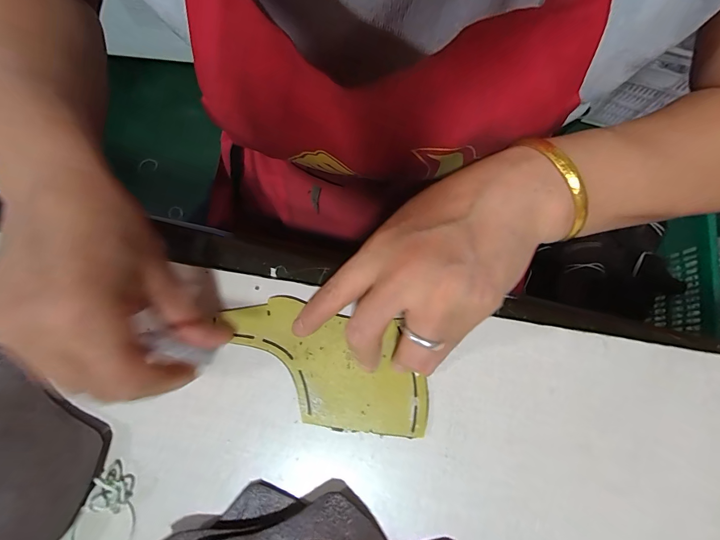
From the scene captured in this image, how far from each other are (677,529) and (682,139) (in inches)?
8.97

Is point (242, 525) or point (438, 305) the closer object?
point (438, 305)

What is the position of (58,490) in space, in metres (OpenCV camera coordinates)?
(-0.180, 0.131, 0.209)

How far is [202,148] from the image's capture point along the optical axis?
3.637 feet

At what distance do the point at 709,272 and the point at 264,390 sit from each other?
95.0 centimetres

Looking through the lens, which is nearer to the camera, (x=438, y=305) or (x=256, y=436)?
(x=438, y=305)

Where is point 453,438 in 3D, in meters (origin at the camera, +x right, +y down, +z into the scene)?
(0.059, 0.107, 0.223)

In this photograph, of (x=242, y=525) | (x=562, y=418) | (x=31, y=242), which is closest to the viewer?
(x=31, y=242)

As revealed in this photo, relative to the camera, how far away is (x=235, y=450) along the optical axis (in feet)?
0.72

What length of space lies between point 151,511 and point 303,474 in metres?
0.09

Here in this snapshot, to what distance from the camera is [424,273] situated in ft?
0.57

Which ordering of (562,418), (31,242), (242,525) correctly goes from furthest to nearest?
(562,418), (242,525), (31,242)

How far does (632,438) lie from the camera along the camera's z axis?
0.23 meters

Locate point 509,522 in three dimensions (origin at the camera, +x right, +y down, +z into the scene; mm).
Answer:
(91, 153, 213)

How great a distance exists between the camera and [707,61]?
20.6 centimetres

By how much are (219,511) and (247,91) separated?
24.2 cm

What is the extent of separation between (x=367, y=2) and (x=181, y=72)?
44.03 inches

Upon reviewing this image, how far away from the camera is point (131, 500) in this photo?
21.1 cm

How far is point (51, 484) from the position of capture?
0.689ft

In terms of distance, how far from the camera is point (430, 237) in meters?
0.18

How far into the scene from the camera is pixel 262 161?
35.6 cm

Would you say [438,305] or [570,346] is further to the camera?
[570,346]

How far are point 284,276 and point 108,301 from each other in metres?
0.11
